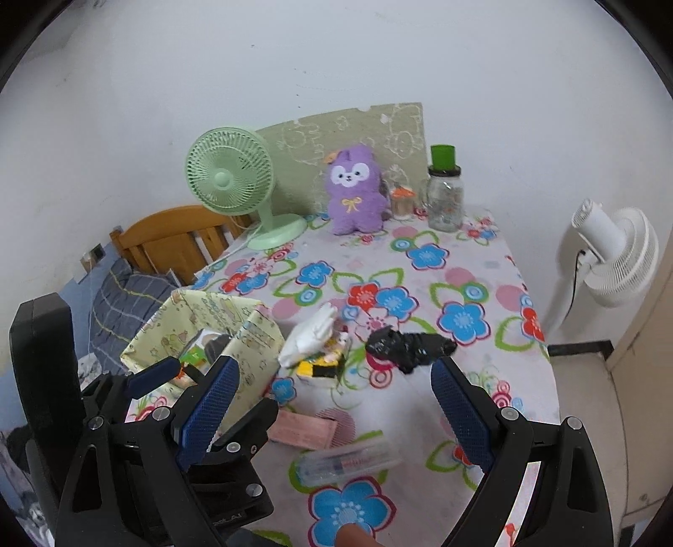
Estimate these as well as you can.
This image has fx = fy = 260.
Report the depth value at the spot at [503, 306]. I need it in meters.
0.336 meters
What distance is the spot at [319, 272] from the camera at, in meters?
0.501 meters
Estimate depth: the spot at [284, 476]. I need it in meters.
0.224 meters
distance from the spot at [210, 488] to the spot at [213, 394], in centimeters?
5.0 centimeters
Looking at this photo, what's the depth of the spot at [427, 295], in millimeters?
392 millimeters
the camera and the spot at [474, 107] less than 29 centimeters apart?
No
